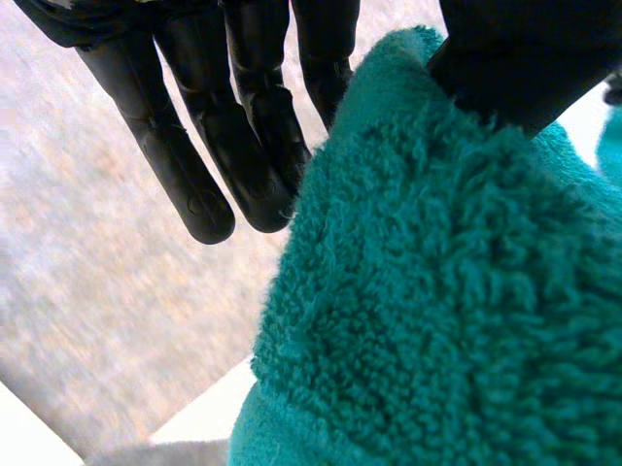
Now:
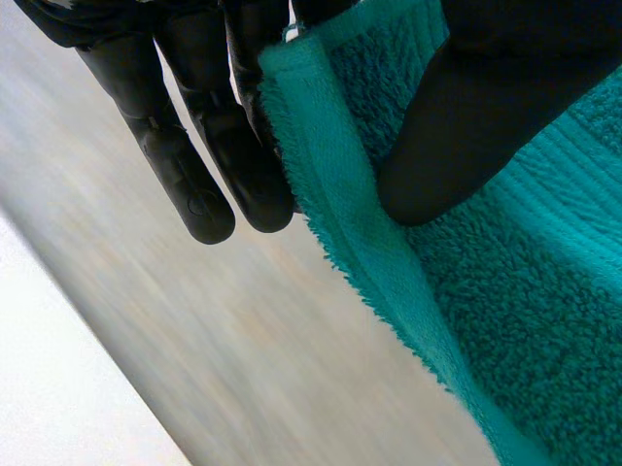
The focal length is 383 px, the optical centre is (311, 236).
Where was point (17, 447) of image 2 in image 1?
out of view
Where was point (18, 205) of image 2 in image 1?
out of view
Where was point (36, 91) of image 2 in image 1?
out of view
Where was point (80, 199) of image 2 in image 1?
out of view
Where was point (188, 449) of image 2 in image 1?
out of view
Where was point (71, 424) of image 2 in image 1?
out of view
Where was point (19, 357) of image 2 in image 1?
out of view
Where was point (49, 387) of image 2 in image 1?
out of view
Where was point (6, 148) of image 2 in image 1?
out of view
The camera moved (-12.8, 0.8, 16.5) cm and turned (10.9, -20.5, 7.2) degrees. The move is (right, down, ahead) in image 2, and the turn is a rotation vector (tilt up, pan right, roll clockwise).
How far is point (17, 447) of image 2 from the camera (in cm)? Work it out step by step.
Match in image 1: out of view, so can't triangulate
Estimated depth ≈ 50.2 cm
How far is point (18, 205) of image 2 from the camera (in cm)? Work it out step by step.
Match in image 1: out of view, so can't triangulate
Estimated depth ≈ 55.5 cm
